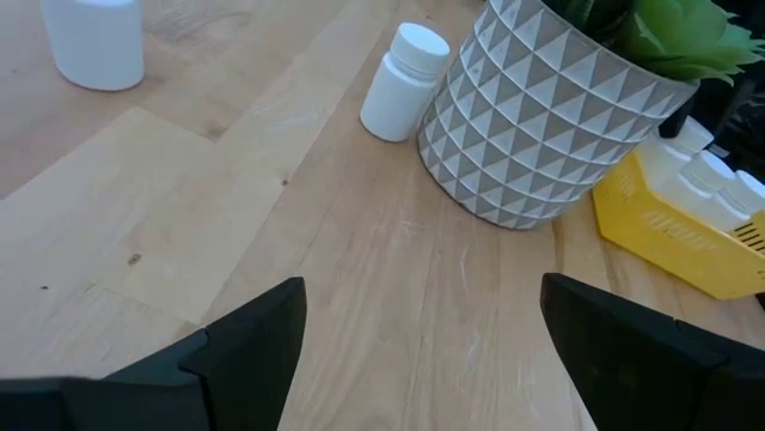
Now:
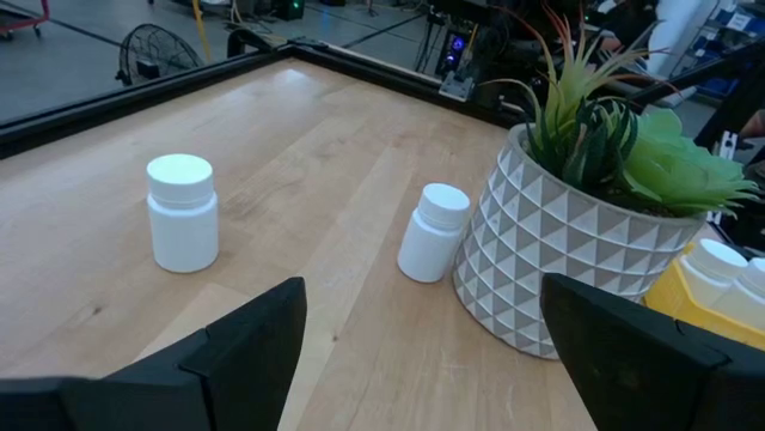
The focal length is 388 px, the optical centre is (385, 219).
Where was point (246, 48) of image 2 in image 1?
out of view
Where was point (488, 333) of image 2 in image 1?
[448, 197]
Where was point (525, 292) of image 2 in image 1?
[496, 152]
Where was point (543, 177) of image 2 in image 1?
[543, 13]
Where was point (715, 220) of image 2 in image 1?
hidden
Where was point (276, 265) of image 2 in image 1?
[218, 99]
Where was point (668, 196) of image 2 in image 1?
[673, 51]
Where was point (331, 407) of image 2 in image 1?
[277, 249]
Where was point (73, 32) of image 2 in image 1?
out of view
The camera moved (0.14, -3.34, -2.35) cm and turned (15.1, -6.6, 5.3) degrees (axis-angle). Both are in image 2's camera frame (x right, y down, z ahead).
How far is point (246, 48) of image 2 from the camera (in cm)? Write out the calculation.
Match in image 1: out of view, so can't triangulate
Depth by eye ≈ 63.7 cm
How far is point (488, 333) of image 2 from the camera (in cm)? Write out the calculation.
Match in image 1: (448, 197)
Lens distortion: small
Without the rotation = (448, 197) rotated by (-15.1, 6.6, -5.3) degrees = (499, 293)
Parallax in y = 293 - 333 = -40 px
Pixels from centre = 293 - 219 = 74 px
Depth = (focal length * move down - pixels from centre * move ahead) / parallax = (388 * (-3.34) - 74 * (-2.35)) / (-40) = (-1295.92 - (-173.9)) / (-40) = -1122.02 / (-40) = 28.1 cm
